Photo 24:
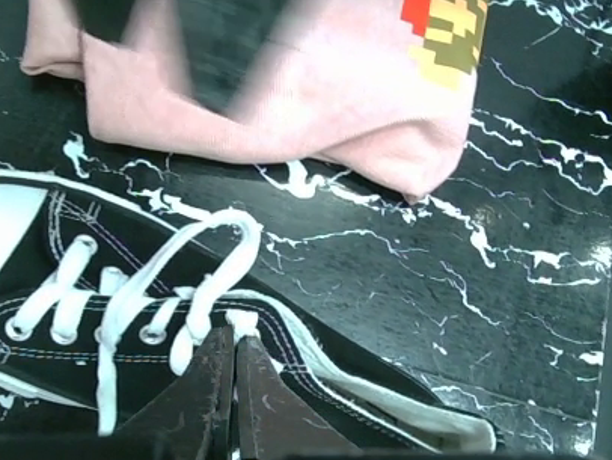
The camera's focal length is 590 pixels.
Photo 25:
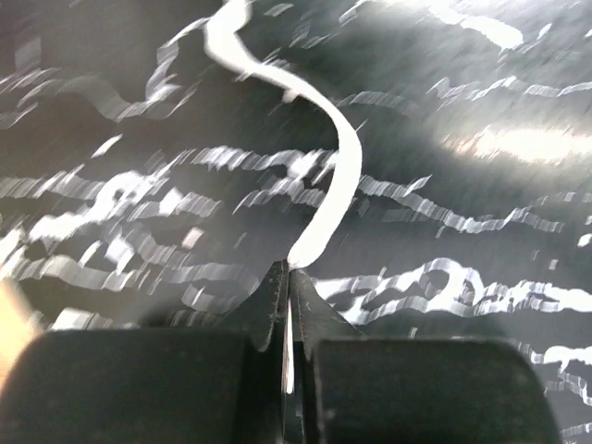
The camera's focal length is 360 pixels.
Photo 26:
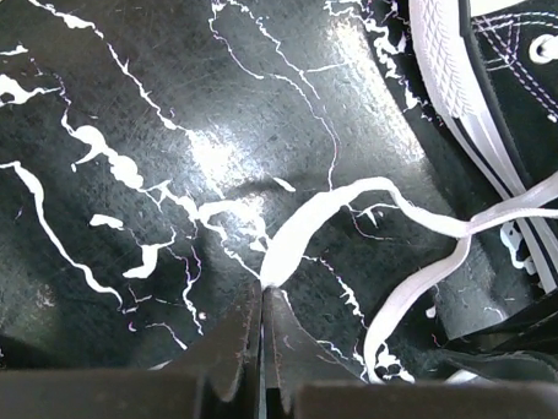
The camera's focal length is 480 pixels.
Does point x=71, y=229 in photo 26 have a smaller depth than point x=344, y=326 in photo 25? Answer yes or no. no
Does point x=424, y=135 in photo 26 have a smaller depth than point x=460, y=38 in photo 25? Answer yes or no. no
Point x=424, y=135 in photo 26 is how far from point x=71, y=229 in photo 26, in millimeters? about 150 mm
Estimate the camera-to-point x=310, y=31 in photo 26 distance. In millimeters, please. about 190 mm
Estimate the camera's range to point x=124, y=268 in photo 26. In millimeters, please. about 175 mm
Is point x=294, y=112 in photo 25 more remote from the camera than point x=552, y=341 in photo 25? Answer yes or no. no
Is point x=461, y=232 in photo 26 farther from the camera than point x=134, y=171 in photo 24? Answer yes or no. no
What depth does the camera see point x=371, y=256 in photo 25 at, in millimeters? about 170 mm
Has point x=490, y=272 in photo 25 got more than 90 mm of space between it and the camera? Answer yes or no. yes
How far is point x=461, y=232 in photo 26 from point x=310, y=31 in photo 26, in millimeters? about 112 mm
